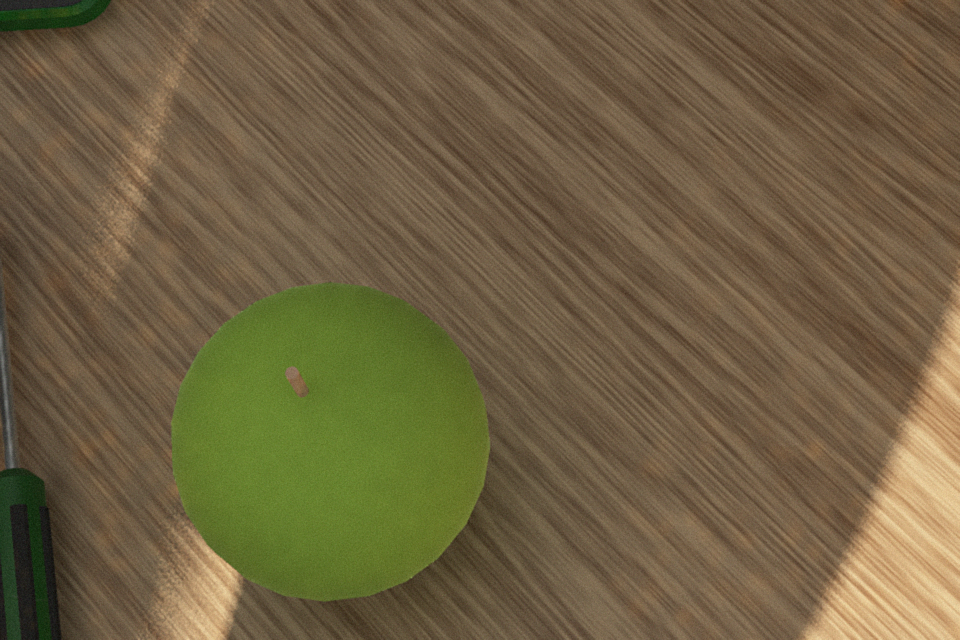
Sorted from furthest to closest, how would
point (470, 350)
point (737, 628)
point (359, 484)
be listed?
1. point (470, 350)
2. point (737, 628)
3. point (359, 484)

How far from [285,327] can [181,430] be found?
0.030 metres

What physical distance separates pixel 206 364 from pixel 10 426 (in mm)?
73

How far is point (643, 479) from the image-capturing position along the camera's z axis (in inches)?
14.68

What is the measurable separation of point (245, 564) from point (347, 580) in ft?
0.068

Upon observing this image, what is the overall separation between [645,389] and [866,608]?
0.068 m

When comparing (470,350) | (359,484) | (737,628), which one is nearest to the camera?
(359,484)

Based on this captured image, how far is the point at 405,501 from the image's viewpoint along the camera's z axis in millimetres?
324

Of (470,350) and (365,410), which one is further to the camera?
(470,350)

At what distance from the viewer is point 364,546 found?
0.326m

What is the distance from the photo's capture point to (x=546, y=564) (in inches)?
14.47

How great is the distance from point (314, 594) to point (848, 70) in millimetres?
183

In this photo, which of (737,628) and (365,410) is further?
(737,628)

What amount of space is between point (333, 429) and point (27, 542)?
0.090 m

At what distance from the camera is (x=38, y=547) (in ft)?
1.212

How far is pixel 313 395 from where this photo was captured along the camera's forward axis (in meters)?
0.322

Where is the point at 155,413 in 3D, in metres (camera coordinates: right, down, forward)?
(-0.076, 0.022, 0.391)

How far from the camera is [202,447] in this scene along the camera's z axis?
328mm

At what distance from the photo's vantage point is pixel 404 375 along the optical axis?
0.327 m

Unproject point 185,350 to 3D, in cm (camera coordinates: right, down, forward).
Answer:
(-7.0, 0.7, 39.6)

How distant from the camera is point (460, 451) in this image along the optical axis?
13.09 inches

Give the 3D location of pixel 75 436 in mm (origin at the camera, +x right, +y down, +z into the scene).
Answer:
(-94, 27, 391)
